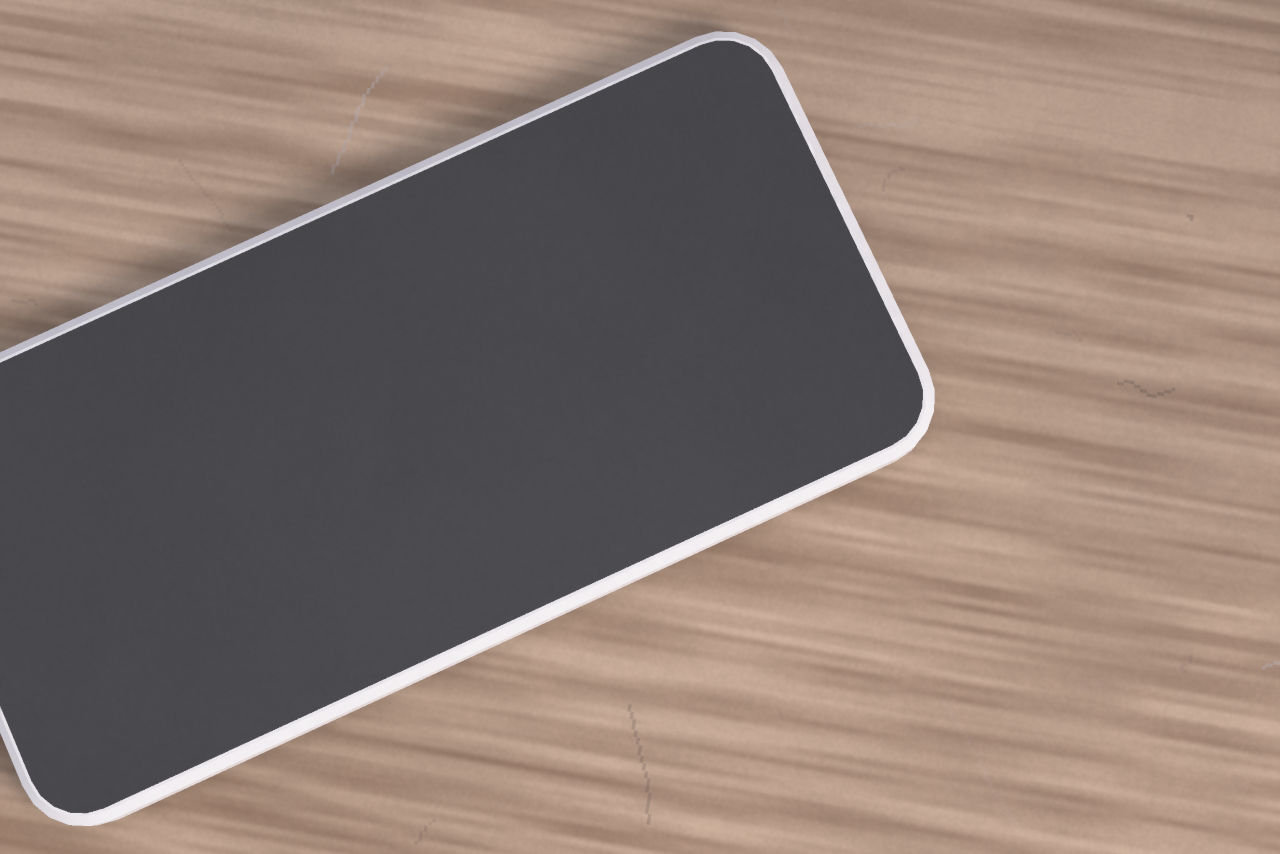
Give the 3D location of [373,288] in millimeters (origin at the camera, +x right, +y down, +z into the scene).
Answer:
(-43, -22, 392)

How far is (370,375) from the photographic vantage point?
0.390m

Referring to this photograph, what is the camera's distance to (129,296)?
1.292 feet

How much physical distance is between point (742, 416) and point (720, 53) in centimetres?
5.9

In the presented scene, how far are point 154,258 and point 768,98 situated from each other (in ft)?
0.341

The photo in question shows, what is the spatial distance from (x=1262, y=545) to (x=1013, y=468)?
0.135ft

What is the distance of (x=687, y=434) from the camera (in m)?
0.387

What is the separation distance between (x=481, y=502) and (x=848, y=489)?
0.194 ft

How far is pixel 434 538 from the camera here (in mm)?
386

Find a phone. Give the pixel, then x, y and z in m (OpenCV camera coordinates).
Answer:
[431,423], at (-0.033, -0.001, 0.388)

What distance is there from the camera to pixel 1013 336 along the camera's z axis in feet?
1.299

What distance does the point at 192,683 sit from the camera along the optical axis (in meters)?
0.384

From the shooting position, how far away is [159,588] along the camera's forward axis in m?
0.386

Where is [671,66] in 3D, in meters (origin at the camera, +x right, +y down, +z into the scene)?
(0.005, -0.058, 0.395)

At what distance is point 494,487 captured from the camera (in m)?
0.387
